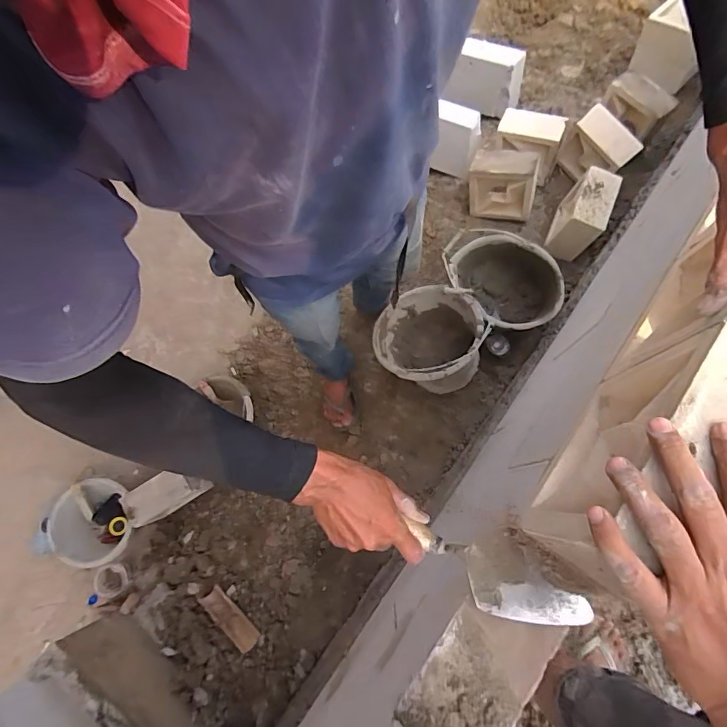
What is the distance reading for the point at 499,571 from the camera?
451 millimetres

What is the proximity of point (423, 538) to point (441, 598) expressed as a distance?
200 mm

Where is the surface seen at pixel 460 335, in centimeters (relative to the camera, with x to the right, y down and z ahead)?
(29.1, -8.5, 130.0)

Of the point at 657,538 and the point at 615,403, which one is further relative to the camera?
the point at 615,403

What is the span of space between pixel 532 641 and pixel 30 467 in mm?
1590

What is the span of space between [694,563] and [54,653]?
4.018ft

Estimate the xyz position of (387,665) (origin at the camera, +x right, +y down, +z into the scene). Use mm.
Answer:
(31, 404, 575)

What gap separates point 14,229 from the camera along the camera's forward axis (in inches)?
8.78

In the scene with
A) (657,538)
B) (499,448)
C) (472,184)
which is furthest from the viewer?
(472,184)

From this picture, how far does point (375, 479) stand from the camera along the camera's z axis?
48.0 centimetres

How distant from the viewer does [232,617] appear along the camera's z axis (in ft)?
3.72

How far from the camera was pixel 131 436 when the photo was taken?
0.37 m

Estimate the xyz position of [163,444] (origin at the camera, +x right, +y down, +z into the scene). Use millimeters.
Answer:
(-178, 72, 382)

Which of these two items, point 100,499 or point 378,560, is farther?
point 100,499

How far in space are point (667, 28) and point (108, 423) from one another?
1888mm

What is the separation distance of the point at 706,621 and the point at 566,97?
179.2 cm

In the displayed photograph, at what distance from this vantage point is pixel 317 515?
1.533 feet

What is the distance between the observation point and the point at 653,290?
0.55m

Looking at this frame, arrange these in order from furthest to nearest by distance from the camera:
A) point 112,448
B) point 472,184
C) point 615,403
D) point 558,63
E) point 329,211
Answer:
1. point 558,63
2. point 472,184
3. point 615,403
4. point 329,211
5. point 112,448

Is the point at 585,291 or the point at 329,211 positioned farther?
the point at 585,291

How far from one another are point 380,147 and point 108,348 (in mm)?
251

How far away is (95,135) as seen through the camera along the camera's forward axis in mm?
206

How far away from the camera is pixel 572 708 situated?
0.66 m
